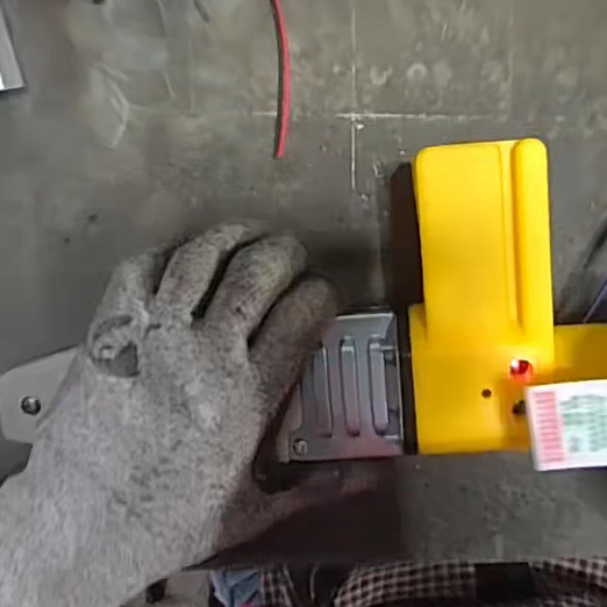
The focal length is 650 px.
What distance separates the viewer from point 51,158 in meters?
0.276

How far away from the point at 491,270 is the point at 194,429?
0.390 ft

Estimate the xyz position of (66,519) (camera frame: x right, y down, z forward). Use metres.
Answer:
(-0.081, 0.074, 0.234)

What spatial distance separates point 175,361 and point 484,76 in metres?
0.175

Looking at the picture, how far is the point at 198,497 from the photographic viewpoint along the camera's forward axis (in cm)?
23.6

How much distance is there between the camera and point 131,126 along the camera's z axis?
273mm

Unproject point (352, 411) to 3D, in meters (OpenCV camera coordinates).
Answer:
(0.020, 0.041, 0.257)

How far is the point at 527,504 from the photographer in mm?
294

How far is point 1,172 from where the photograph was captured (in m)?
0.279

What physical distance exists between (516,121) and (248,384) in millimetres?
161

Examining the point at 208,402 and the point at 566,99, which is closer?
the point at 208,402

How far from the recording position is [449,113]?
272 mm

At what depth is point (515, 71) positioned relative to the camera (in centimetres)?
27.0

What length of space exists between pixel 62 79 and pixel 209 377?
0.462ft

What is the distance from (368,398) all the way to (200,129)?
0.131 meters

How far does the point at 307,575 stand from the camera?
44.9 centimetres

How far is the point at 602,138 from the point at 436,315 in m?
0.120

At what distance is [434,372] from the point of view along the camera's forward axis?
0.235m

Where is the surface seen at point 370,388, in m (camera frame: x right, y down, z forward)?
(0.027, 0.033, 0.254)

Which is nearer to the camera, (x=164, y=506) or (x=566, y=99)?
(x=164, y=506)
